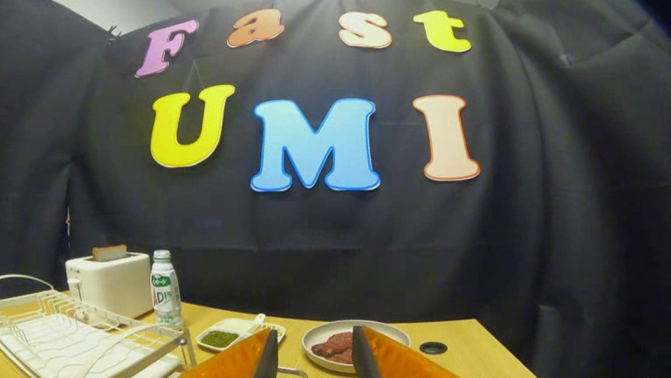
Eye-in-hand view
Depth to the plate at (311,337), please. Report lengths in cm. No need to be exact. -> around 50cm
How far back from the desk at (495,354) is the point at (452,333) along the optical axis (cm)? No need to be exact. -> around 14cm
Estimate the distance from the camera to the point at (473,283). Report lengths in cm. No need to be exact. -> around 73cm
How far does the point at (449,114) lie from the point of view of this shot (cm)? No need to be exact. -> around 82cm
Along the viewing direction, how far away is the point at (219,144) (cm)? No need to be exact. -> around 82cm
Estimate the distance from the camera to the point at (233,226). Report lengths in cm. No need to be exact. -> around 77cm
